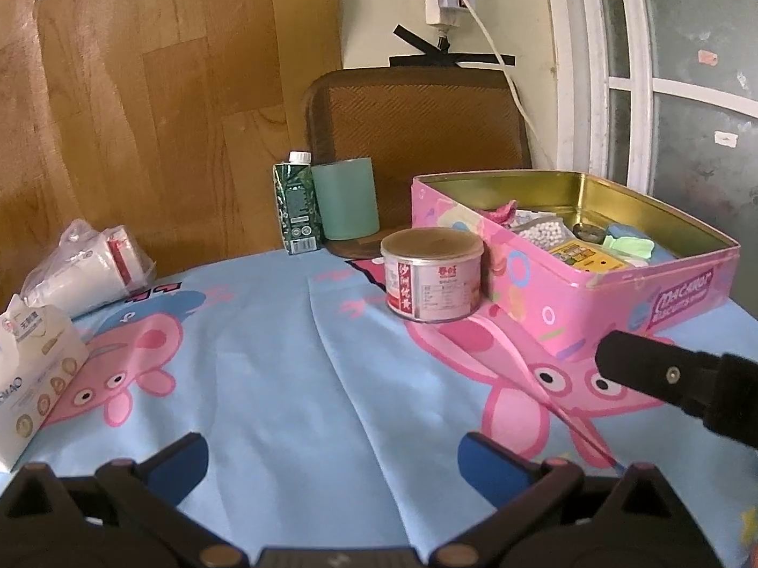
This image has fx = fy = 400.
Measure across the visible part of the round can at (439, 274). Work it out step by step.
Physical size ≈ 7.3 cm
Opposite edges: (385, 274), (480, 274)
Apparent size = 480 − 385 = 95 px
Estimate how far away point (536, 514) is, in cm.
6.6
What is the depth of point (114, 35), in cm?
32.9
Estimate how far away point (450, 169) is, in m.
0.531
